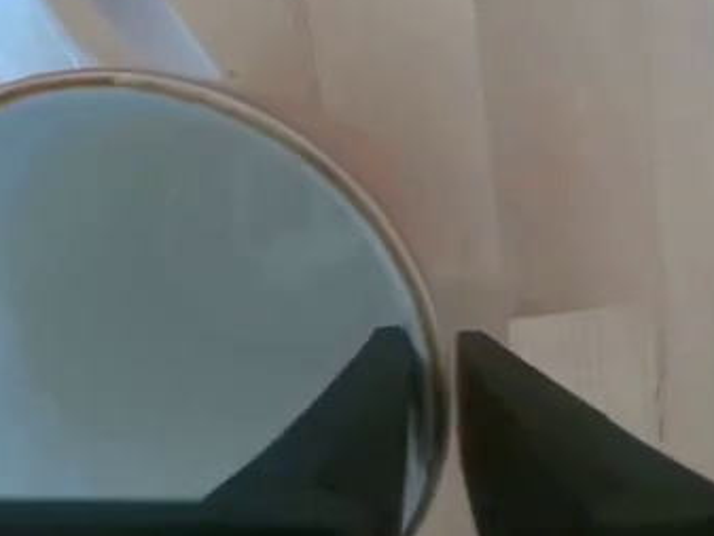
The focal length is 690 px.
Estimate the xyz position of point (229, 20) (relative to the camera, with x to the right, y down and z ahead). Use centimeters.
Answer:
(-3.6, -7.0, 19.4)

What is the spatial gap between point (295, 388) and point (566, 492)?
56 mm

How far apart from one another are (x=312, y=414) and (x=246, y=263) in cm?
3.5

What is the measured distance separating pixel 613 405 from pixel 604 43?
0.108 meters

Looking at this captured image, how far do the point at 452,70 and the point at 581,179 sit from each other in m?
0.049

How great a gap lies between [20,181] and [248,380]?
47mm

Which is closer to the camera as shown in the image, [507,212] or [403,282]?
[403,282]

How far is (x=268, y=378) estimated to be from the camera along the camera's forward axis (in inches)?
4.43

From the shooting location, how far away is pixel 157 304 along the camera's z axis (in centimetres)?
11.0

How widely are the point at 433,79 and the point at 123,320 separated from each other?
121 millimetres

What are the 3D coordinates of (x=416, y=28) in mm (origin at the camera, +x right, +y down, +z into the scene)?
(17, -67, 193)

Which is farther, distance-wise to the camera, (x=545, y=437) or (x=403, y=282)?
(x=403, y=282)

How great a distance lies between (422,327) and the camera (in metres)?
0.106

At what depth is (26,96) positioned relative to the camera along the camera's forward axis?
98 mm

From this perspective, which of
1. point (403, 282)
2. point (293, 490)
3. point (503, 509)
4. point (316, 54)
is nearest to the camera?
point (293, 490)

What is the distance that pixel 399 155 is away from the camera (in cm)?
20.0

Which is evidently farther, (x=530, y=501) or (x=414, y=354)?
(x=414, y=354)

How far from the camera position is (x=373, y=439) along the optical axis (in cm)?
7.6

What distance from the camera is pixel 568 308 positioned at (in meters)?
0.206

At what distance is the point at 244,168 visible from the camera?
10.1 centimetres

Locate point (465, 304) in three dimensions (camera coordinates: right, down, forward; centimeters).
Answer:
(3.3, 1.1, 20.8)

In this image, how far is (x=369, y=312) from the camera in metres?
0.107

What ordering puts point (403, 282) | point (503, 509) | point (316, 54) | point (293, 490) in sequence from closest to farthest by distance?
point (293, 490)
point (503, 509)
point (403, 282)
point (316, 54)
